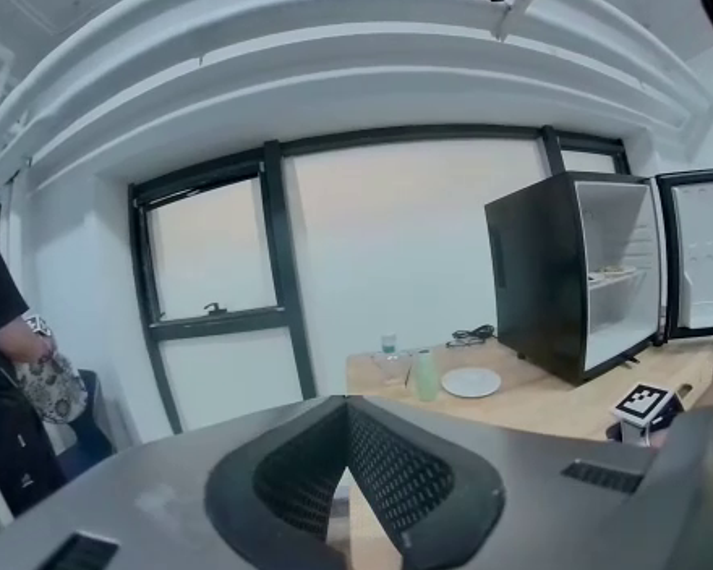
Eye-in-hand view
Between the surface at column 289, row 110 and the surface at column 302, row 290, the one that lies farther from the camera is the surface at column 302, row 290.
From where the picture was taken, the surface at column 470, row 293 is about 1.24 metres away.
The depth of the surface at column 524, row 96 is 0.90 metres.
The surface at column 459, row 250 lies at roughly 1.23 metres from the camera.
